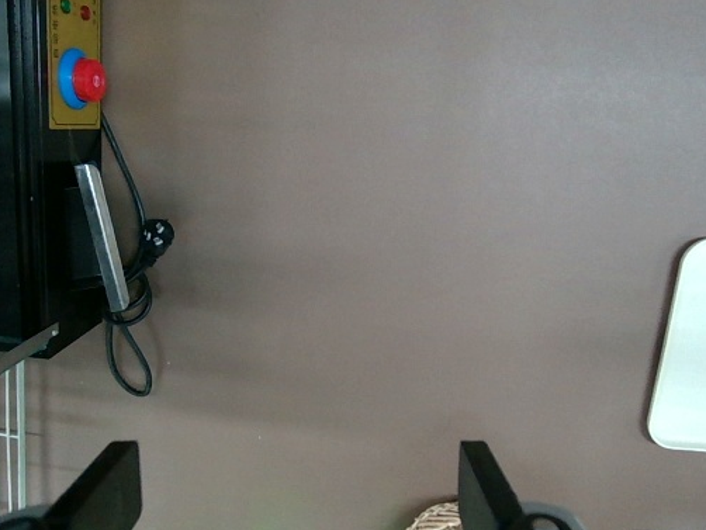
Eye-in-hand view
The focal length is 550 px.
Q: Is point 325,198 out past 17 inches from the camera? Return JSON.
A: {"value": true}
Q: Point 442,212 is how far from point 52,162 in inches? Return JSON.
A: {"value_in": 15.4}
Q: Tell me: point 504,371 or point 52,162, which is nearer the camera? Return JSON.
A: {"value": "point 52,162"}
